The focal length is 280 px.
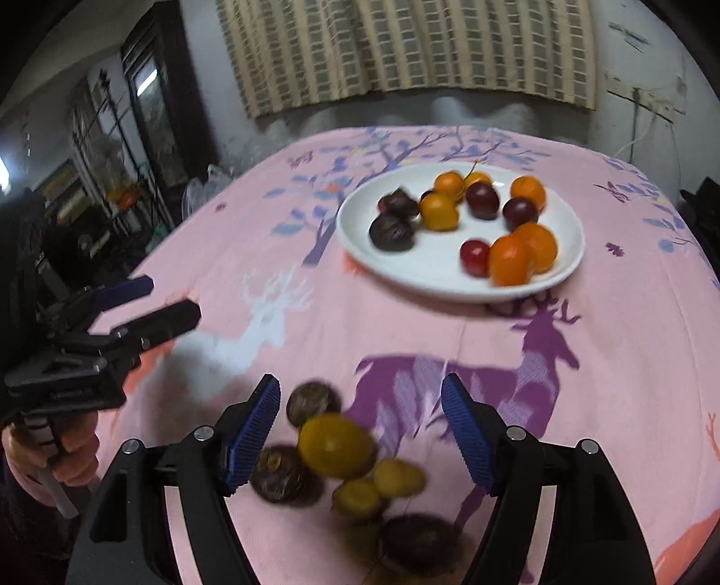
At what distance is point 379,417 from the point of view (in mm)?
164

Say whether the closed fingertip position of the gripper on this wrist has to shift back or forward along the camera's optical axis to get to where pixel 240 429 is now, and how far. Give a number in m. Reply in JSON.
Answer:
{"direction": "back", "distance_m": 0.053}

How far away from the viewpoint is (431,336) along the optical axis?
0.642 feet

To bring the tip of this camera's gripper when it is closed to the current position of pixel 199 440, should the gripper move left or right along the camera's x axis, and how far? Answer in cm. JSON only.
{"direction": "left", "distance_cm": 5.0}

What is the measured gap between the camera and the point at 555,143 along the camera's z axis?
0.417 metres

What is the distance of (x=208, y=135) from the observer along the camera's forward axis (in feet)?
3.950

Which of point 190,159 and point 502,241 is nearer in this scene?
point 502,241

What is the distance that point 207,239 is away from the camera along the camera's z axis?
14.51 inches

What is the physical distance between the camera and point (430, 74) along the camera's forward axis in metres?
0.661

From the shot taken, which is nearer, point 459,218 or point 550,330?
point 550,330

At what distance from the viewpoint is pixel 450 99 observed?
757 mm

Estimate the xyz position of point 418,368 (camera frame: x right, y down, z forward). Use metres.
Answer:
(0.038, 0.042, 0.181)

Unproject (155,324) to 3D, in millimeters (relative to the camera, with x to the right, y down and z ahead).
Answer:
(-100, 9, 107)

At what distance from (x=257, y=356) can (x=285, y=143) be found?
1.292 m

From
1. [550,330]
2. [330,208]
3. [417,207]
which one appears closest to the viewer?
[550,330]

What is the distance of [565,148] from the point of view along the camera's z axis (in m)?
0.397

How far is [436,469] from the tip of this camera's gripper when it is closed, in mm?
71

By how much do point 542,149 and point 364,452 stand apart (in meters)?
0.599

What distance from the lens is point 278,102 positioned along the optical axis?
0.894 meters

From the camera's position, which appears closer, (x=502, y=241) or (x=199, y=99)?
(x=502, y=241)

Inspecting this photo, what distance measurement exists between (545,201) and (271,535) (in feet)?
1.287

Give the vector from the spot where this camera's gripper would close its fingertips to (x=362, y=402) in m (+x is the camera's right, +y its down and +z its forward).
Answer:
(-0.001, 0.026, 0.044)

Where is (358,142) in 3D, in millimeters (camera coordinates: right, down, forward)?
(-7, -355, 527)

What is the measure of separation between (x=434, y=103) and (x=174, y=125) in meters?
1.308

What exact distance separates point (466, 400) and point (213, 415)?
0.187m

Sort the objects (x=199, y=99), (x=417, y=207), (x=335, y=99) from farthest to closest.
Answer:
(x=199, y=99)
(x=335, y=99)
(x=417, y=207)

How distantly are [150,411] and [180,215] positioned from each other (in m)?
1.819
